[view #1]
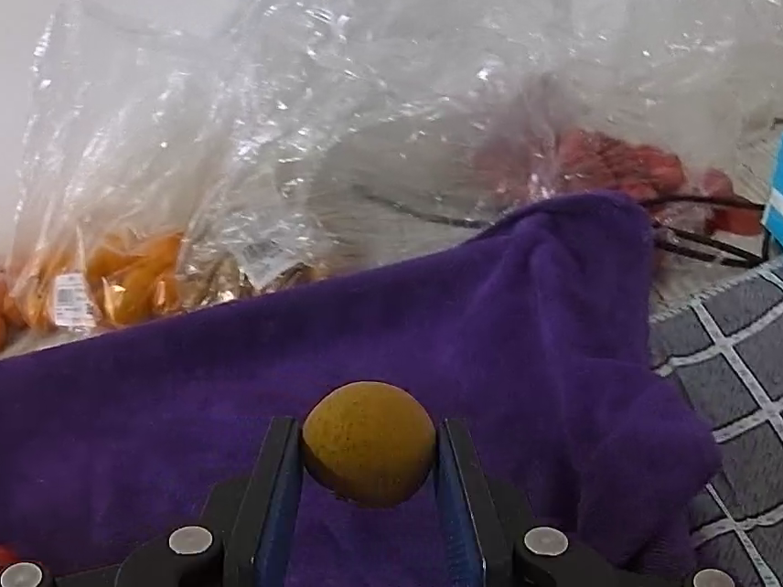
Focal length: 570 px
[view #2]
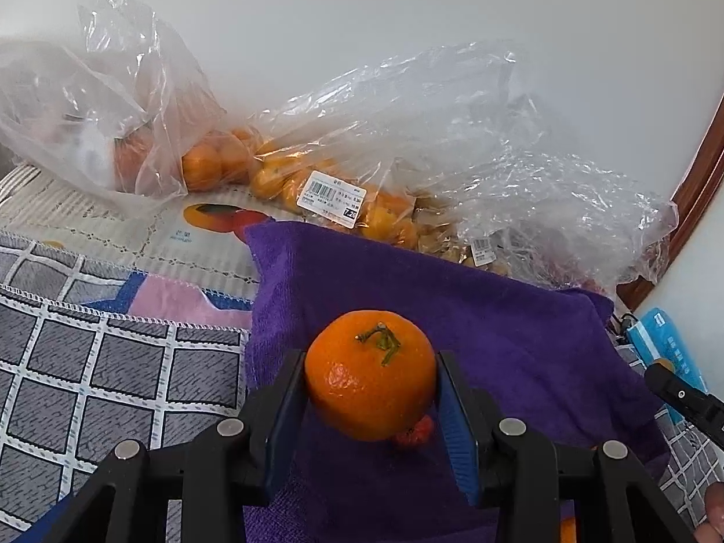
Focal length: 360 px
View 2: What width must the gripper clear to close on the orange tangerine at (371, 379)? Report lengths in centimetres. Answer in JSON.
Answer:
{"estimate_cm": 4.0}
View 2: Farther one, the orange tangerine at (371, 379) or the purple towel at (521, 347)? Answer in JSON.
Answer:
{"estimate": "purple towel"}
